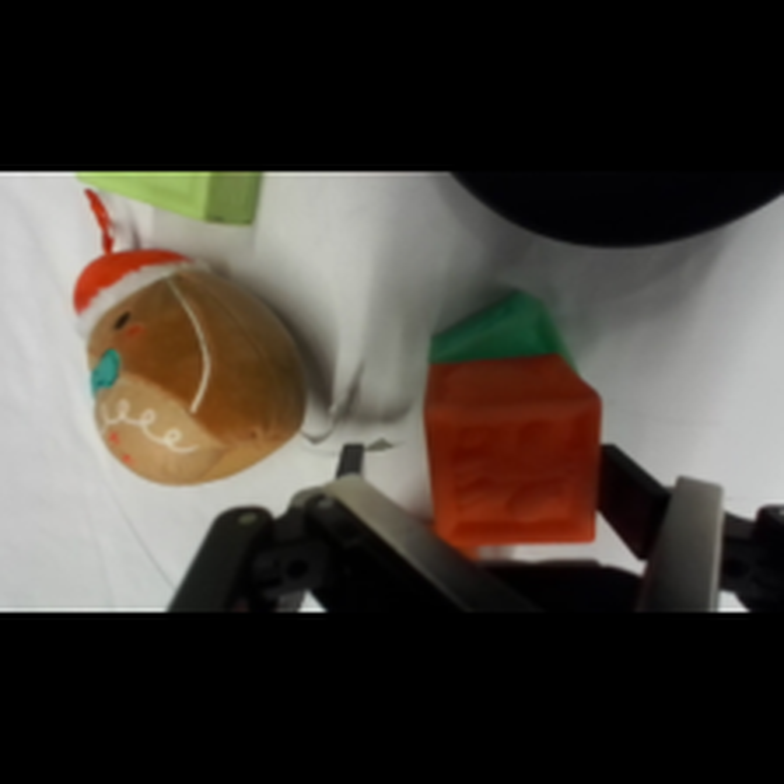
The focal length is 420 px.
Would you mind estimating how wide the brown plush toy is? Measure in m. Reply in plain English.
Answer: Maybe 0.111 metres.
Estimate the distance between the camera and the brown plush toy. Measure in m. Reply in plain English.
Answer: 0.163 metres or so.
